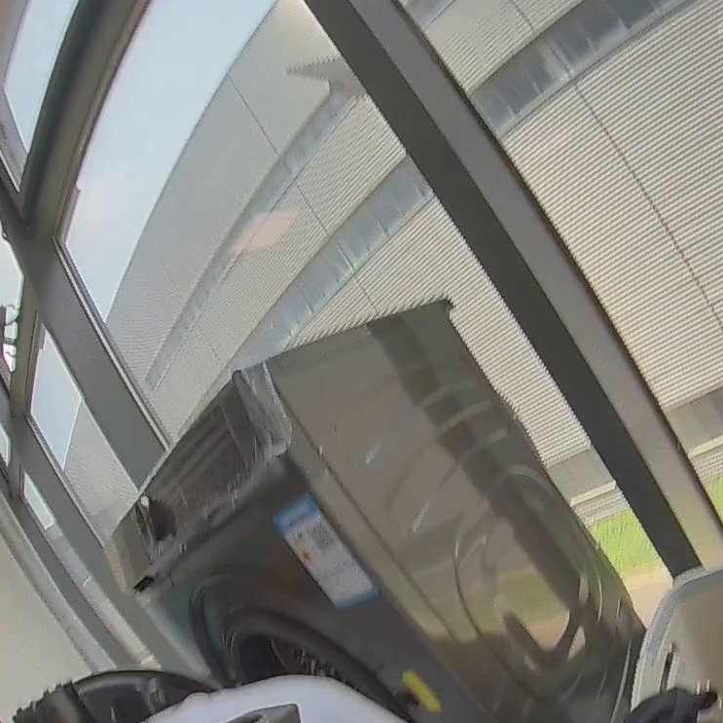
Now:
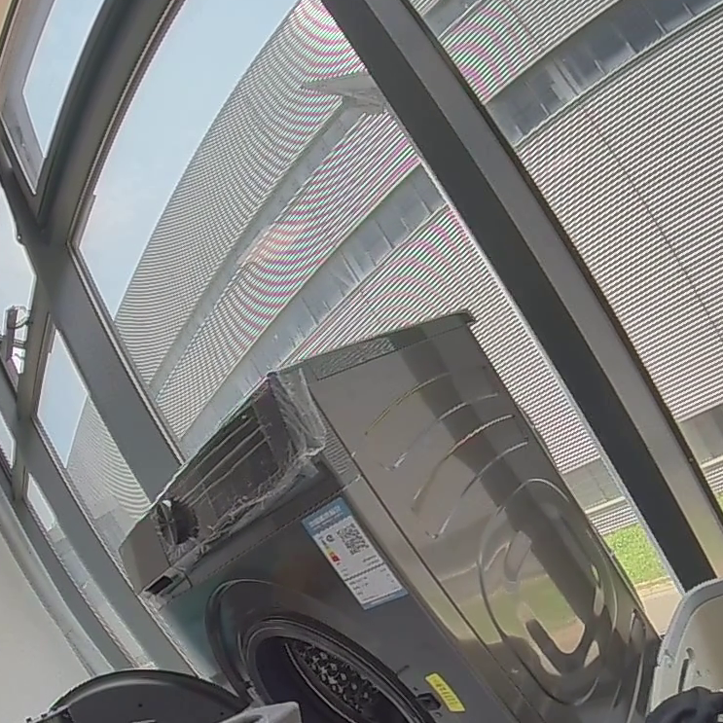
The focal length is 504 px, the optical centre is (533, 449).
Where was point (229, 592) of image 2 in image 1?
[212, 589]
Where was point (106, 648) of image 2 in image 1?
[107, 643]
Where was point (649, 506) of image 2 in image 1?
[634, 494]
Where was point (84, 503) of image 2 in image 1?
[80, 501]
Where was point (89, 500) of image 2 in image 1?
[85, 498]
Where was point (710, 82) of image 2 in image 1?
[698, 60]
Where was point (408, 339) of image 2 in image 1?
[386, 328]
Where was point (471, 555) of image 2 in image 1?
[446, 550]
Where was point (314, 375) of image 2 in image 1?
[281, 370]
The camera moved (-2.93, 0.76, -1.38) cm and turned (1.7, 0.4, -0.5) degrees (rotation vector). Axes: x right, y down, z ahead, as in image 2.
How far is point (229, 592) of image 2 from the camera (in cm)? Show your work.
In image 1: (212, 589)
Lens distortion: too large to triangulate
Estimated depth ≈ 58.0 cm
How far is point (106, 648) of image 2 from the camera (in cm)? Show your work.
In image 1: (107, 643)
Lens distortion: too large to triangulate
Estimated depth ≈ 278.9 cm
